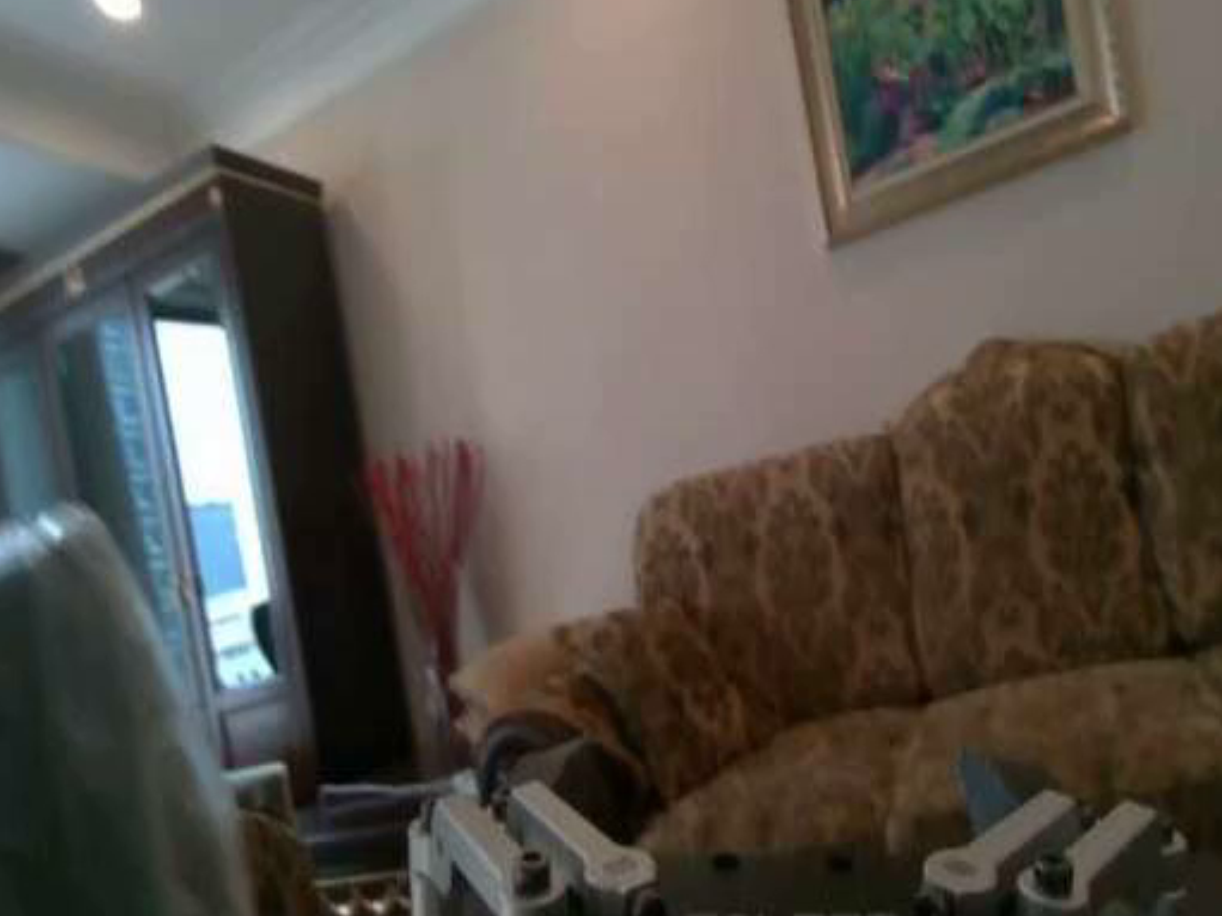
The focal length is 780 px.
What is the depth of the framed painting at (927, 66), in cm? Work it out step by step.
Physical size ≈ 78.9 cm
Edge pixels: (803, 88), (1114, 35)
Apparent size = √((1114 - 803)² + (88 - 35)²) = 315 px
Depth = focal length · physical size / apparent size = 780 · 78.9 / 315 = 195.4 cm
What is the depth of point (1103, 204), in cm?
195.4
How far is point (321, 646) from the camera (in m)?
2.53
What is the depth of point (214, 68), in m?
2.89
